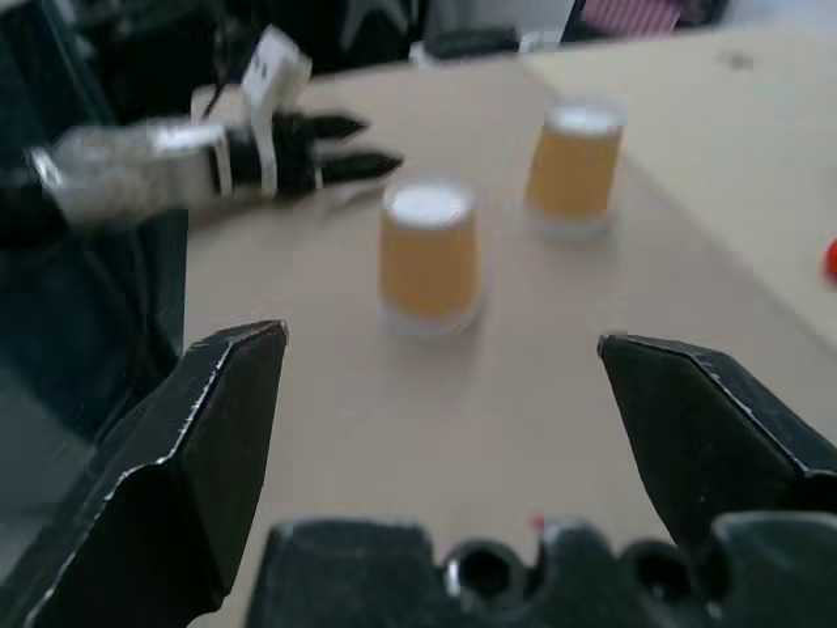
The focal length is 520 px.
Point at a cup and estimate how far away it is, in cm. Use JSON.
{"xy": [428, 255], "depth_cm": 31.6}
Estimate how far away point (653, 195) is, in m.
0.49
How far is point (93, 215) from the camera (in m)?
0.40
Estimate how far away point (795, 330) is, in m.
0.37
